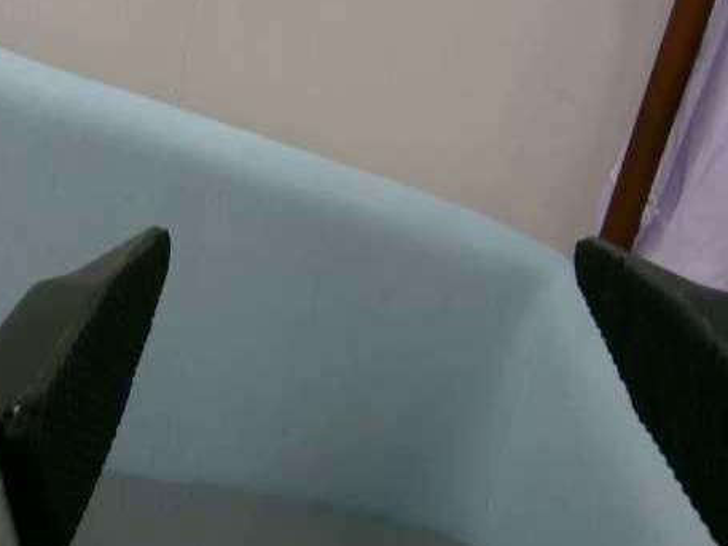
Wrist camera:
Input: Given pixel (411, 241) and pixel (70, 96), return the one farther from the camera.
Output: Pixel (411, 241).
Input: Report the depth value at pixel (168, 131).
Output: Roughly 0.356 m.
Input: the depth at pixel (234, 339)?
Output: Roughly 0.379 m.
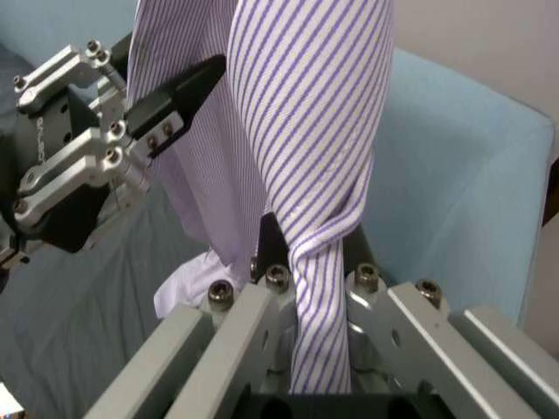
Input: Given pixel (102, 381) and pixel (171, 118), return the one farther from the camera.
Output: Pixel (102, 381).
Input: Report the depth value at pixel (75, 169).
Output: Roughly 0.179 m.
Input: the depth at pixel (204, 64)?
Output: Roughly 0.199 m.
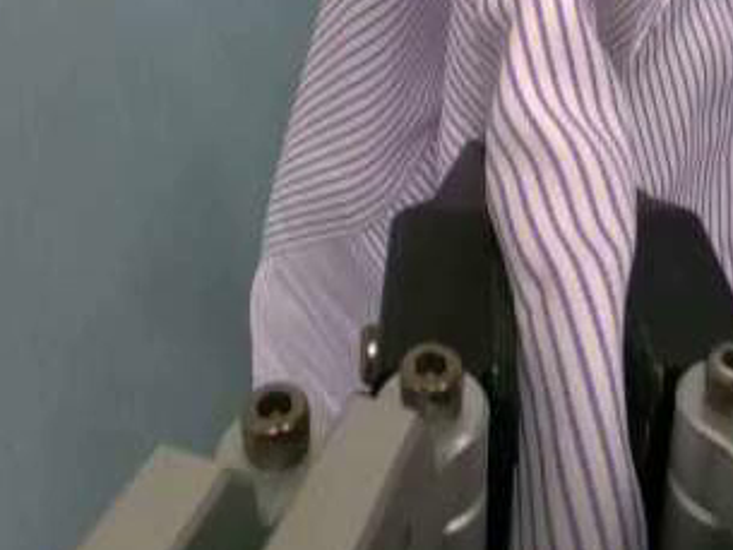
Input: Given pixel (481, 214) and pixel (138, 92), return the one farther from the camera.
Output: Pixel (138, 92).
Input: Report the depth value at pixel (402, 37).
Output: Roughly 0.176 m.
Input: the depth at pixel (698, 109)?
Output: Roughly 0.159 m.
